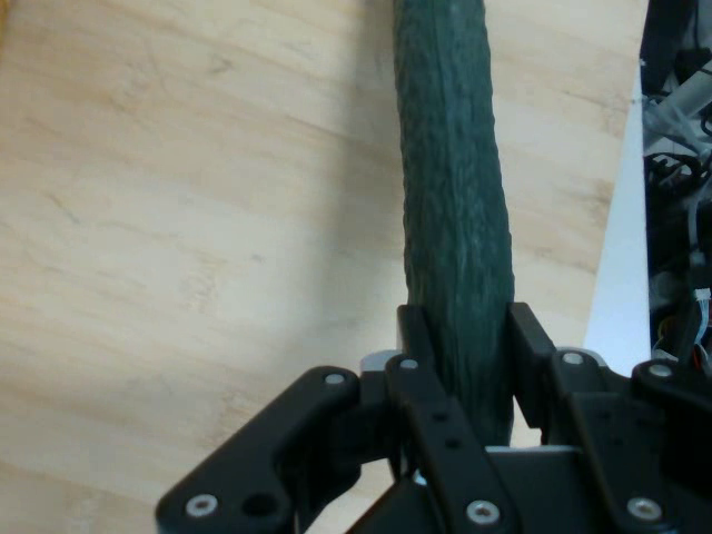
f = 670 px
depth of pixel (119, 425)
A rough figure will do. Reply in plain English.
Pixel (119, 425) sits about 10 inches away.
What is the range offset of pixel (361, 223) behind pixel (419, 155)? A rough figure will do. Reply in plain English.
It's 4 inches farther away.
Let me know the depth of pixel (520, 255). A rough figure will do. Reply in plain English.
About 12 inches.
